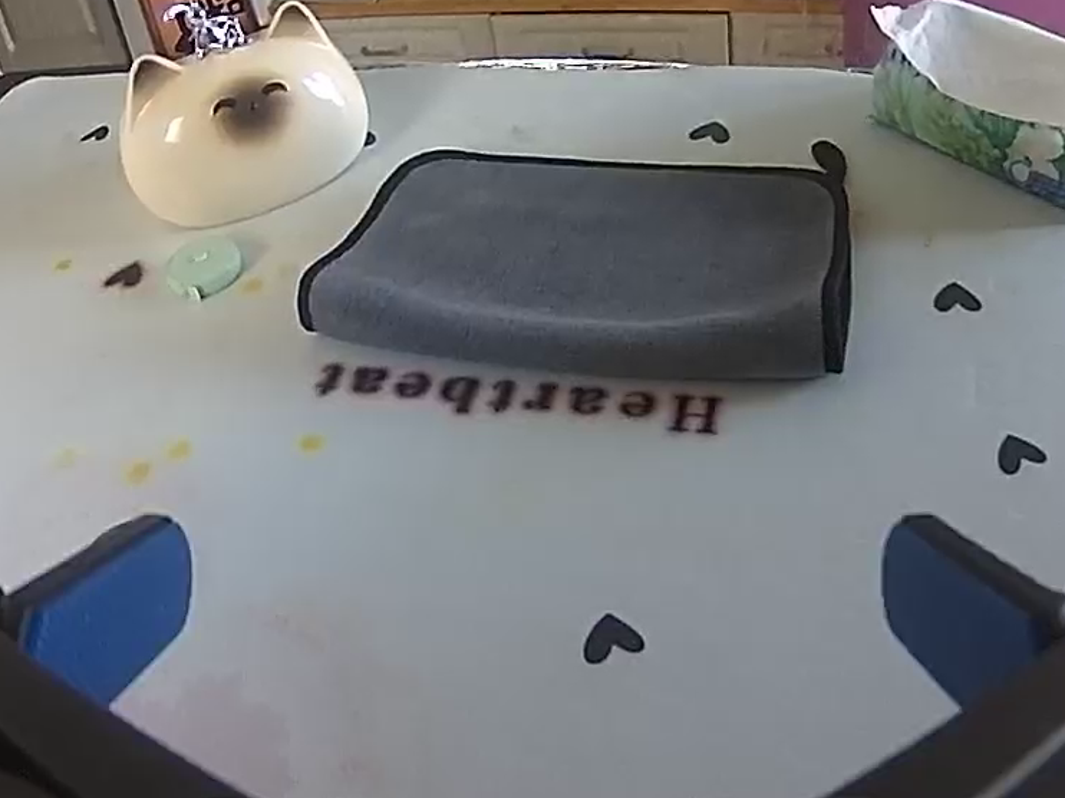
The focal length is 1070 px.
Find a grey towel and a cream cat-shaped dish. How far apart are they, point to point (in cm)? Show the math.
Grey towel: at (541, 264), depth: about 61.1 cm
Cream cat-shaped dish: at (231, 135), depth: about 67.2 cm
Difference in the image plane: about 21.8 cm
Depth difference = 67.2 - 61.1 = 6.1 cm
Distance = sqrt(difference in the image plane^2 + depth difference^2) = sqrt(21.8^2 + 6.1^2) = 22.6 cm
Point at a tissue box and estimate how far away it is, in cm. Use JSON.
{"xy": [1005, 96], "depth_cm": 59.4}
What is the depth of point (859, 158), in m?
0.674
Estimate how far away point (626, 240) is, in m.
0.623
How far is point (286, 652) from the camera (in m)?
0.438
